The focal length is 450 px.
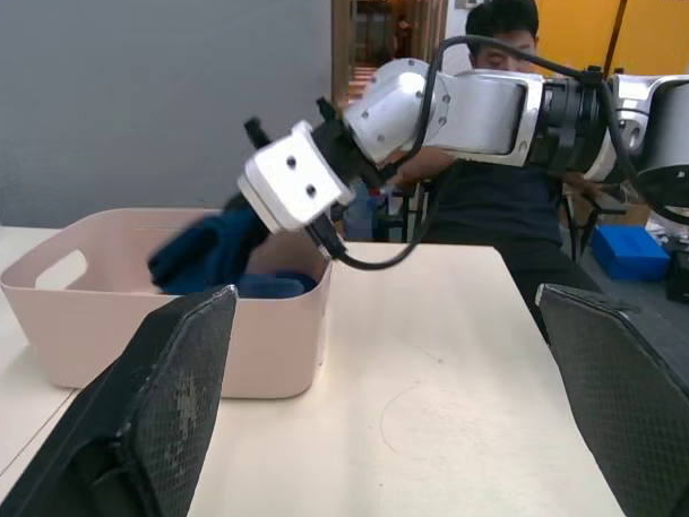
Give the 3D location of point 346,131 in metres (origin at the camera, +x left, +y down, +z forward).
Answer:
(-0.001, -0.077, 0.273)

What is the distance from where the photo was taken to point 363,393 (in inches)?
13.74

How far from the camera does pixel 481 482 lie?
10.98 inches

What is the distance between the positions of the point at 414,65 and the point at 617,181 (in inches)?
5.74

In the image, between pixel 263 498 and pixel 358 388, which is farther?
pixel 358 388

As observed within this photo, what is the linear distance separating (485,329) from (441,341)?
48mm

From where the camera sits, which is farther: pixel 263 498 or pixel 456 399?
pixel 456 399

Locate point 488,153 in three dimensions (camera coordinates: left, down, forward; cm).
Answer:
(-9.2, -6.7, 28.5)

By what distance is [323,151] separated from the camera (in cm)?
27.2

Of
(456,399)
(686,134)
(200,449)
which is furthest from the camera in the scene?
(456,399)

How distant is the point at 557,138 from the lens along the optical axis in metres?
0.272

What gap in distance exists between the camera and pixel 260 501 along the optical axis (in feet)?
0.880

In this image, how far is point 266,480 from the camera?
0.280 m

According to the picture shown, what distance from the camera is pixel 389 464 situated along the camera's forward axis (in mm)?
291

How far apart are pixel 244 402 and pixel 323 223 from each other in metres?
0.162

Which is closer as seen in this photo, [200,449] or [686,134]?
[200,449]

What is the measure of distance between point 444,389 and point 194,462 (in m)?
0.306

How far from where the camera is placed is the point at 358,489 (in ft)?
0.903

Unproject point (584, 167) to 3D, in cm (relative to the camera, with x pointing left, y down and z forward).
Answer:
(-15.1, -5.7, 27.9)

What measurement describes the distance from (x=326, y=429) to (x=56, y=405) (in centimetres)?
20.8

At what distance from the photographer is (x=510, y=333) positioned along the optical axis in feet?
1.376

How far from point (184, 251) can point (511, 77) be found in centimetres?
24.0

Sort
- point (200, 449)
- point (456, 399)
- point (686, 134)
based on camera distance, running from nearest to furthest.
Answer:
point (200, 449) < point (686, 134) < point (456, 399)
